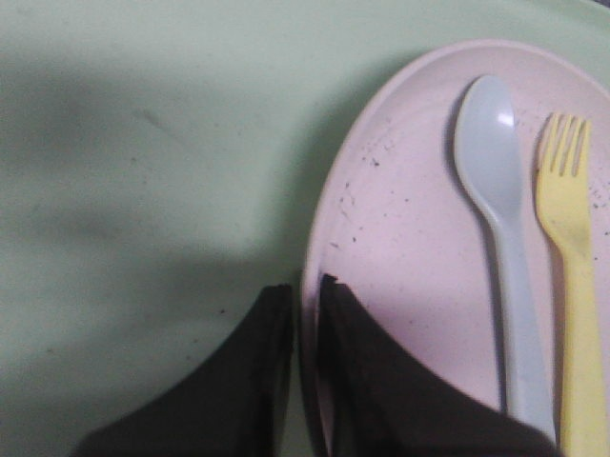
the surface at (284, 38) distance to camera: 0.157 m
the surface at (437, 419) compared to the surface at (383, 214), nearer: the surface at (437, 419)
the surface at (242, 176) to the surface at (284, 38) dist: 0.051 m
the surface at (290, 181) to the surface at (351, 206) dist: 0.021 m
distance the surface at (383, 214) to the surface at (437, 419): 0.095 m
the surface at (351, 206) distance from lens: 0.148 m
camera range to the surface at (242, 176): 0.141 m
